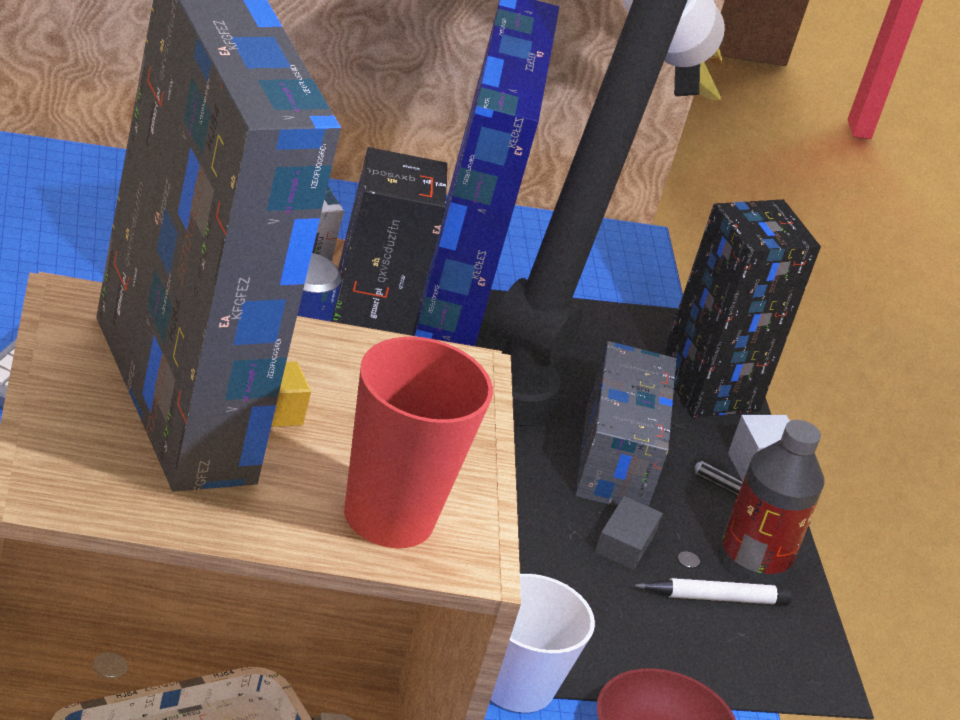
Question: camera to the coin @ (110, 665) distance pls
Answer: From where the picture was taken, the coin @ (110, 665) is about 2.06 metres away.

Question: What is the depth value of the cup @ (542, 644)?
Answer: The depth of the cup @ (542, 644) is 2.17 metres.

Question: Which has more distance from the camera: the spot at (421, 228) or the spot at (543, 164)?
Answer: As for the spot at (543, 164) and the spot at (421, 228), the farther away is the spot at (543, 164).

